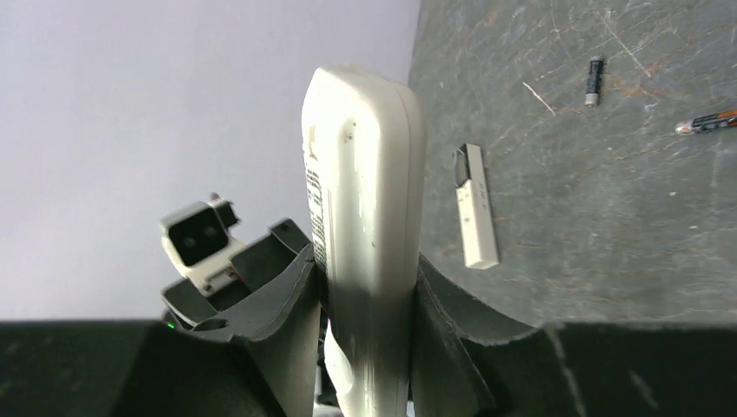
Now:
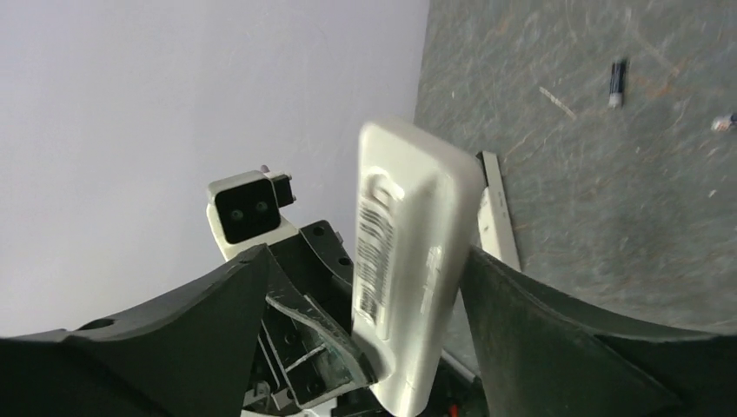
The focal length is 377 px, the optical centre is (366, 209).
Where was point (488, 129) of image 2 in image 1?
[474, 121]
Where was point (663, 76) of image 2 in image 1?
[636, 77]
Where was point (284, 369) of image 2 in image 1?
moved
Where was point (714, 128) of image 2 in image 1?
[678, 132]
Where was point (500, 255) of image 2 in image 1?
[478, 246]
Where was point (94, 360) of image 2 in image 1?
on the gripper
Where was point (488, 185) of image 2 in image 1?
[470, 176]
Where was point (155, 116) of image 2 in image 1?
[143, 100]
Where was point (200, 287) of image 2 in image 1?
on the gripper
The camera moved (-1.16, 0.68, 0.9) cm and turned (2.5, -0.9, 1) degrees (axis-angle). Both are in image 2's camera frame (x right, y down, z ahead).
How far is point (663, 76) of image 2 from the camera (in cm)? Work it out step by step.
Match in image 1: (636, 77)
Lens distortion: small
Without the rotation = (636, 77) rotated by (-2.5, 0.9, -1) degrees = (639, 89)
Shift in x = 639 - 663 = -24 px
Pixels from centre = 639 - 366 = 273 px
Depth = (focal length × move right - pixels from centre × move ahead) / shift = (377 × (-1.16) - 273 × 0.9) / (-24) = (-437.32 - 245.7) / (-24) = -683.02 / (-24) = 28.5 cm
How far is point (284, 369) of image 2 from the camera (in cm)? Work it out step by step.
Match in image 1: it moved, so can't triangulate
Depth ≈ 20.7 cm
